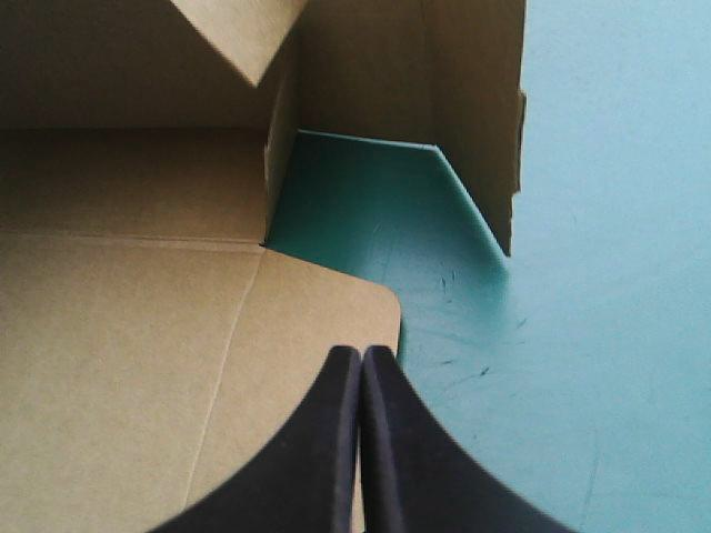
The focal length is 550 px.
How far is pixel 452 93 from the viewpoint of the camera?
29.9 centimetres

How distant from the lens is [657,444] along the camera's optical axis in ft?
0.831

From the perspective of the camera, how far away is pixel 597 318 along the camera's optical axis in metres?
0.288

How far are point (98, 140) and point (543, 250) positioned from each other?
1.089 feet

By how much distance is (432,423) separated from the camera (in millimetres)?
88

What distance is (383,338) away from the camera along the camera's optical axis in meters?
0.300

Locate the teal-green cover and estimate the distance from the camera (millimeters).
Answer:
(600, 222), 316 millimeters

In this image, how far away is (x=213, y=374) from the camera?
30.6cm

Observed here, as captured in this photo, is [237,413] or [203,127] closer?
[237,413]

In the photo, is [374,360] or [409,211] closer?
[374,360]

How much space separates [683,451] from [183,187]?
327 millimetres

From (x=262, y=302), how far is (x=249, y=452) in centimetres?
8.3

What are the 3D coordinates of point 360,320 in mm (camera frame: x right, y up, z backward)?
(4, -45, -307)

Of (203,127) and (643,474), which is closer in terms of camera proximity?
(643,474)

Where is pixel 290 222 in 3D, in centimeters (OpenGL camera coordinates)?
(-4.1, 1.2, -35.6)

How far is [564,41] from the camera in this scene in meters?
0.395

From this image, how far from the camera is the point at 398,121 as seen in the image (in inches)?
14.03

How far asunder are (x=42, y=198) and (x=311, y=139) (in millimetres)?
200
